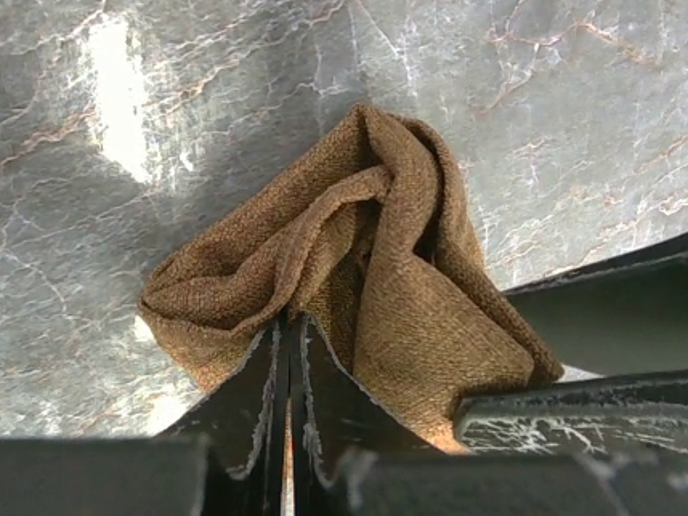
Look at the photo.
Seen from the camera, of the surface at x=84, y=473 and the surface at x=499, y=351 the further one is the surface at x=499, y=351.
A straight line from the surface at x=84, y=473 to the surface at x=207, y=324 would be 10.7 centimetres long.
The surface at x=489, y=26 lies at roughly 17.5 centimetres from the camera.
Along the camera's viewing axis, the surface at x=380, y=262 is 13.3 centimetres out.
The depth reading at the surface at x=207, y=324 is 13.8 centimetres.
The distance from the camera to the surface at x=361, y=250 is 14.4 centimetres.
